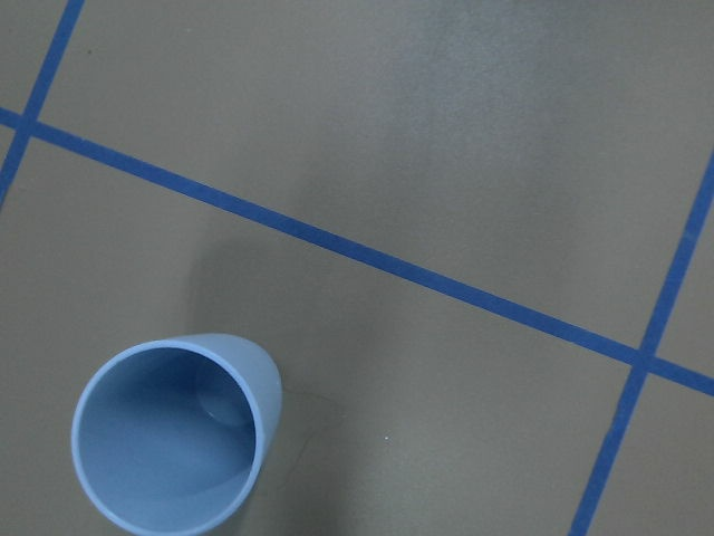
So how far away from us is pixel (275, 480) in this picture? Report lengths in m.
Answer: 0.31 m
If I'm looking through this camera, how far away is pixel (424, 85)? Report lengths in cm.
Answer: 31 cm
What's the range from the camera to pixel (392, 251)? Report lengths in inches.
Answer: 12 in
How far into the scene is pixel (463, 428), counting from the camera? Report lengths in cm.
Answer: 31 cm
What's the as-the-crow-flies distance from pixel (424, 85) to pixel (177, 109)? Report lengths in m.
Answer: 0.15 m
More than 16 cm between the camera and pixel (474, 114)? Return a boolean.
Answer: True
